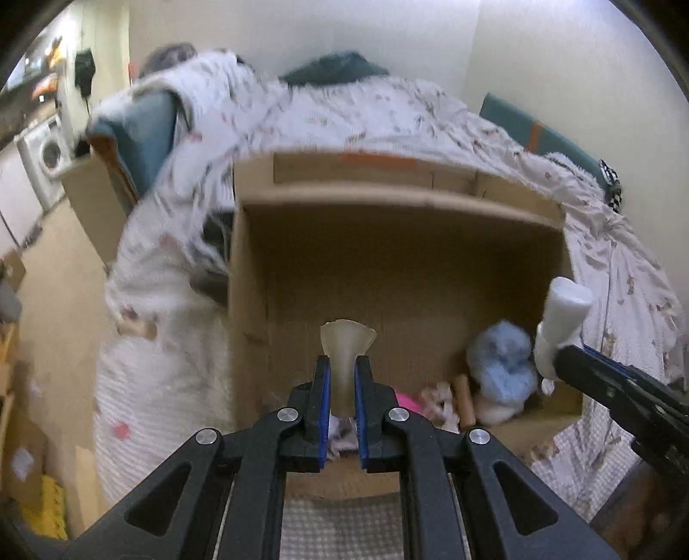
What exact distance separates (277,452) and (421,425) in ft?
0.144

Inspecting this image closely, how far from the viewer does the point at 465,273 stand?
26.8 centimetres

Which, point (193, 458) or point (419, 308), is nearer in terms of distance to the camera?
point (193, 458)

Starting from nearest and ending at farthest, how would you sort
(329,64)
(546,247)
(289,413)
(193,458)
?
1. (193,458)
2. (289,413)
3. (546,247)
4. (329,64)

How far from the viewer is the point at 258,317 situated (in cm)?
19.7

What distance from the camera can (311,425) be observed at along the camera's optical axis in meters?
0.076

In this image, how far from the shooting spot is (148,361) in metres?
0.225

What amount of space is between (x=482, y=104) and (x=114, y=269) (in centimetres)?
174.5

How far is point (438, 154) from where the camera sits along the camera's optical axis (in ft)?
2.067

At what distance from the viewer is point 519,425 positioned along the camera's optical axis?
18.1cm

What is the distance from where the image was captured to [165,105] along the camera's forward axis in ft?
1.157

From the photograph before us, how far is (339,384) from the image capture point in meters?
0.113

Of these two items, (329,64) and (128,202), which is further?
(329,64)

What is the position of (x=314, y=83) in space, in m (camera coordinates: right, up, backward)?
(-0.137, 1.044, -1.019)

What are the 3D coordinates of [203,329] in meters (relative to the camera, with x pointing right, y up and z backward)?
(-0.149, -0.039, -0.257)

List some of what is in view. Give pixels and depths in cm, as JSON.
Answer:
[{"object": "open cardboard box", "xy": [400, 259], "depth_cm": 25.7}, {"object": "bed", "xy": [172, 371], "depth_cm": 22.4}]

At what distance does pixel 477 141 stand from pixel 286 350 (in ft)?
3.280

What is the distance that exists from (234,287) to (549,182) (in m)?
0.969
